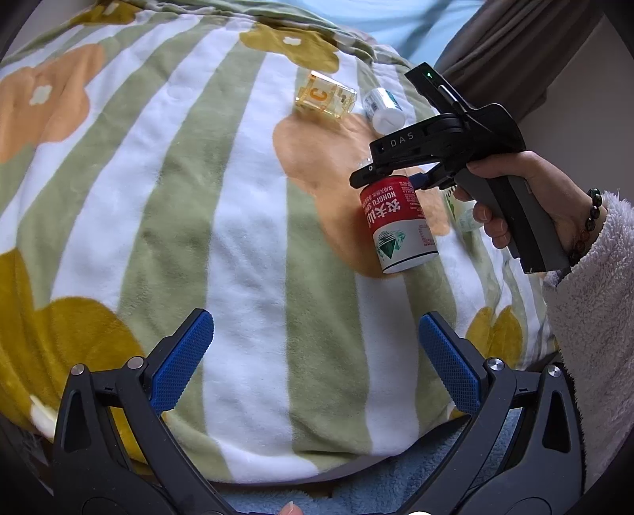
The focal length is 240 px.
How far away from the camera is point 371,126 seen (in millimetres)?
404

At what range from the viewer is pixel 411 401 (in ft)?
0.663

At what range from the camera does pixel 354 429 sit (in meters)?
0.175

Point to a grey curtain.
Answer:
[515, 47]

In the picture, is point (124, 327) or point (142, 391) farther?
point (124, 327)

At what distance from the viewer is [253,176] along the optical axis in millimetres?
264

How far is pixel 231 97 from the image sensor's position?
303 millimetres

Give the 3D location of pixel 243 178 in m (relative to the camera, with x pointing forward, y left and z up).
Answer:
(0.258, 0.079, 0.075)

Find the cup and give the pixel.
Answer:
(397, 224)

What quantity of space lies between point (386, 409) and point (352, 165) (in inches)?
12.13

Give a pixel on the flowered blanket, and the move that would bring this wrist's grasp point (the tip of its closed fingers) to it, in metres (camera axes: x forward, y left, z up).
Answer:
(237, 221), offset (0.101, 0.075, 0.059)

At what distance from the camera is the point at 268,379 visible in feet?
0.546

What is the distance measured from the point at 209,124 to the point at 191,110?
1.71 inches

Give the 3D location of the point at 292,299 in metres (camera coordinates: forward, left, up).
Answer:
(0.209, 0.019, -0.046)

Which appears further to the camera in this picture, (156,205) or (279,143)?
(279,143)

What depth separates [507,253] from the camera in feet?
1.369

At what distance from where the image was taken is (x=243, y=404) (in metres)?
0.152

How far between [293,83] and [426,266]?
1.236 ft

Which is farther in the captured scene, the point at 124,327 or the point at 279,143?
the point at 279,143

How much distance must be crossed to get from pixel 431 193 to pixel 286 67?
0.365m
